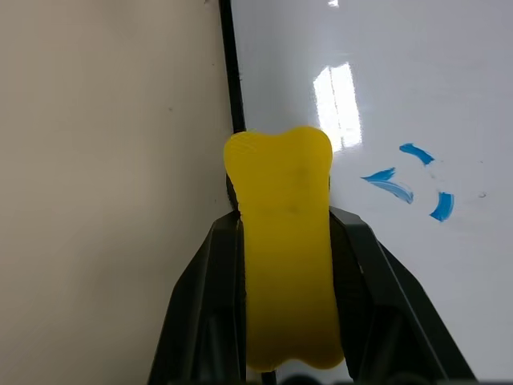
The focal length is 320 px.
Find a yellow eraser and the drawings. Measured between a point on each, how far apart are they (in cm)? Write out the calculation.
Yellow eraser: at (284, 241), depth: about 8.0 cm
Drawings: at (388, 184), depth: about 10.1 cm
Gap in the image plane: about 3.8 cm
Depth gap = 10.1 - 8.0 = 2.1 cm
Distance = sqrt(gap in the image plane^2 + depth gap^2) = sqrt(3.8^2 + 2.1^2) = 4.3 cm
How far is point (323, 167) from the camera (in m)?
0.09
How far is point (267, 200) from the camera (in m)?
0.08
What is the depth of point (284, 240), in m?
0.08
